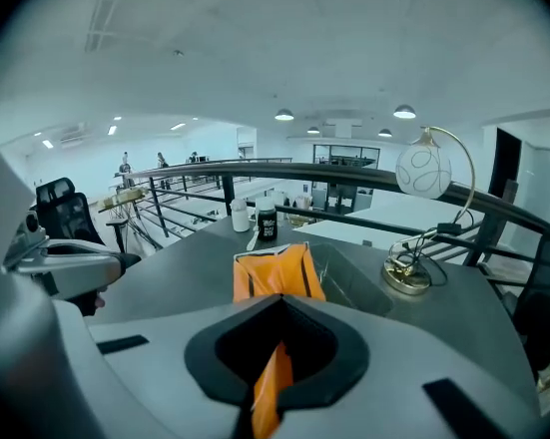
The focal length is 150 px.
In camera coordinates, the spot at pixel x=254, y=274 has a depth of 0.127 m.
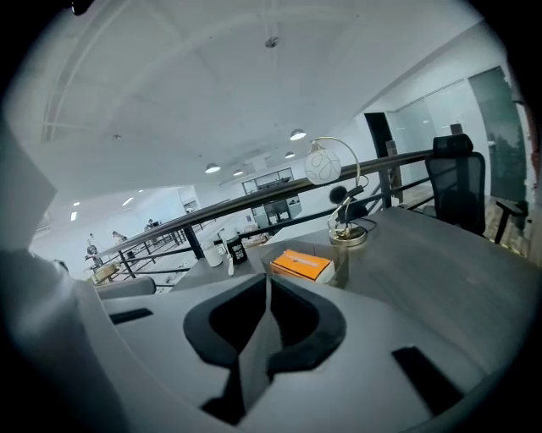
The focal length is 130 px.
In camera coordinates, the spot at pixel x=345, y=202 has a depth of 0.433 m.
